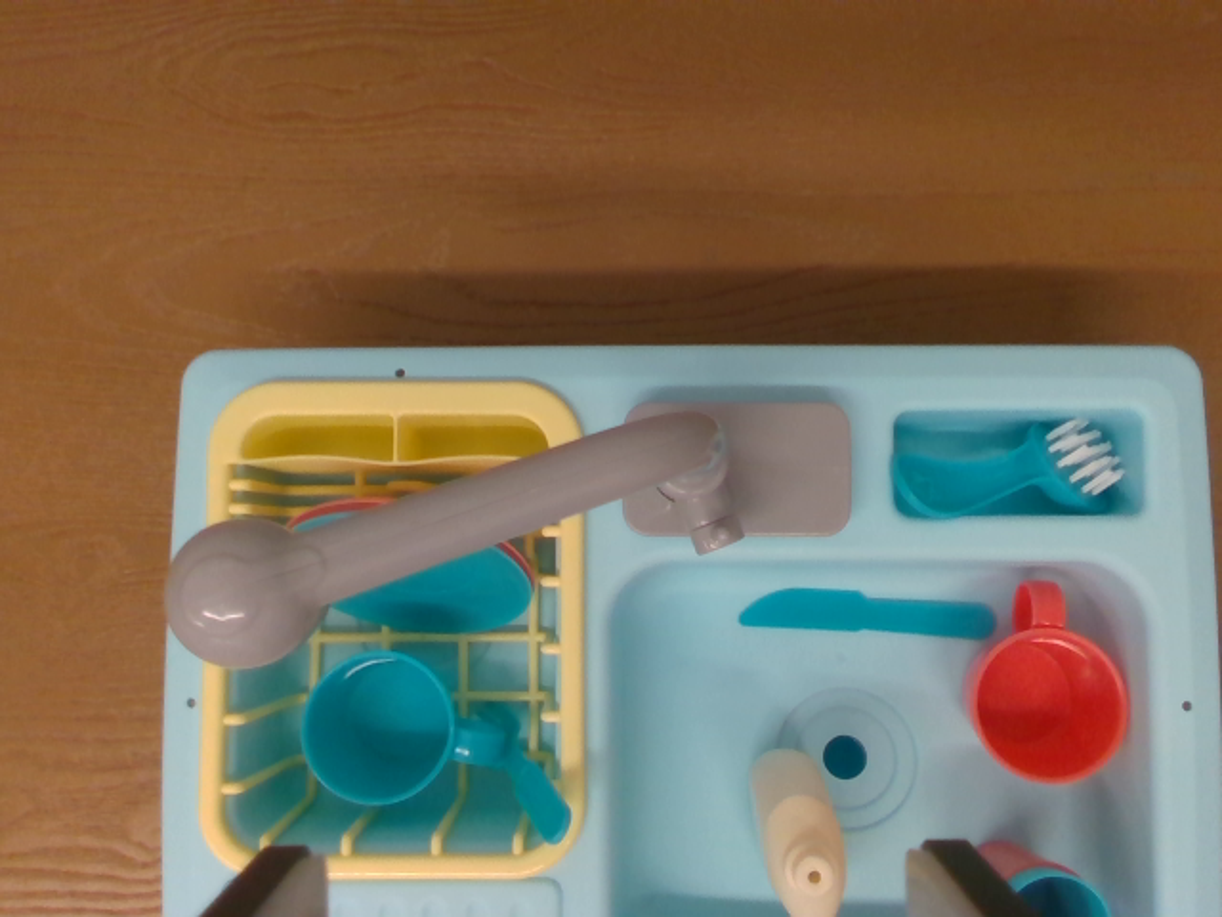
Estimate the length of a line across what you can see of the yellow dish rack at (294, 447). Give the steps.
Physical size ≈ 14.2 cm
Edge pixels: (202, 700), (584, 696)
Size in pixels = √((584 - 202)² + (700 - 696)²) = 382 px
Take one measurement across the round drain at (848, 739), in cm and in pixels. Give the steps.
Physical size ≈ 5.7 cm
Edge pixels: (815, 695), (898, 807)
Size in pixels = √((898 - 815)² + (807 - 695)²) = 139 px
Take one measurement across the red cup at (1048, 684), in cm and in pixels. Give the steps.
Physical size ≈ 6.3 cm
Edge pixels: (979, 734), (1098, 649)
Size in pixels = √((1098 - 979)² + (734 - 649)²) = 146 px
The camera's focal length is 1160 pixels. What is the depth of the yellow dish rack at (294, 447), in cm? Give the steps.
Distance = focal length · physical size / size in pixels = 1160 · 14.2 / 382 = 43.1 cm
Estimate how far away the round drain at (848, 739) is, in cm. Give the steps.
Distance = focal length · physical size / size in pixels = 1160 · 5.7 / 139 = 47.6 cm
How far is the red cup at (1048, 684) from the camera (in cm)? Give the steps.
Distance = focal length · physical size / size in pixels = 1160 · 6.3 / 146 = 50.1 cm
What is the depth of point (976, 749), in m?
0.495
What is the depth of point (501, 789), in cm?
48.7
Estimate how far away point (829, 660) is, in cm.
49.9
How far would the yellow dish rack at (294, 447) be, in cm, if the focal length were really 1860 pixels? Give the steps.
Distance = focal length · physical size / size in pixels = 1860 · 14.2 / 382 = 69.1 cm
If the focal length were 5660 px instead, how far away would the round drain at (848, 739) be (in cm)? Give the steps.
Distance = focal length · physical size / size in pixels = 5660 · 5.7 / 139 = 232.1 cm
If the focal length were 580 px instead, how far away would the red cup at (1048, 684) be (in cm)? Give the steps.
Distance = focal length · physical size / size in pixels = 580 · 6.3 / 146 = 25.0 cm
